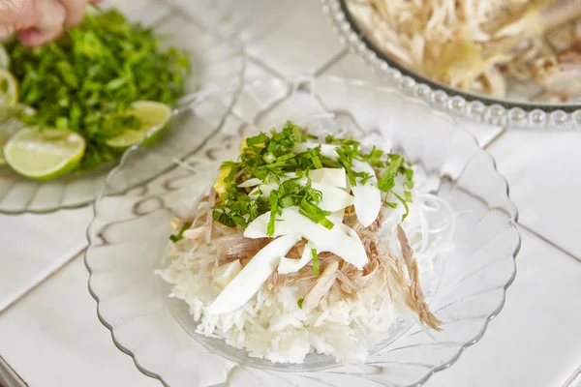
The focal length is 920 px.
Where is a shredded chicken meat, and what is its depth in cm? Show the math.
Location: (327, 264)
Edges: (176, 225), (418, 283)
Size in the image = √((418 − 176)² + (283 − 225)²) = 249 px
Real size ≈ 13.4 cm
Depth = focal length × real size ÷ size in the image = 920 × 13.4 ÷ 249 = 49.5 cm
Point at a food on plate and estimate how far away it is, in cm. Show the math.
Location: (309, 247)
Edges: (158, 273), (451, 221)
Size in the image = √((451 − 158)² + (273 − 221)²) = 298 px
Real size ≈ 16.1 cm
Depth = focal length × real size ÷ size in the image = 920 × 16.1 ÷ 298 = 49.7 cm
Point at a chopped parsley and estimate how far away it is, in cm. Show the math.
Location: (292, 175)
Edges: (221, 191), (403, 160)
Size in the image = √((403 − 221)² + (191 − 160)²) = 185 px
Real size ≈ 10.3 cm
Depth = focal length × real size ÷ size in the image = 920 × 10.3 ÷ 185 = 51.2 cm
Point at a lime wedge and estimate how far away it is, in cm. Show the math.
Location: (147, 122)
Edges: (115, 149), (168, 105)
Size in the image = √((168 − 115)² + (149 − 105)²) = 69 px
Real size ≈ 4.6 cm
Depth = focal length × real size ÷ size in the image = 920 × 4.6 ÷ 69 = 61.3 cm
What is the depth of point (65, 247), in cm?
58.6
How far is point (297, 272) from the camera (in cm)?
49.4
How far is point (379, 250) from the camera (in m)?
0.499
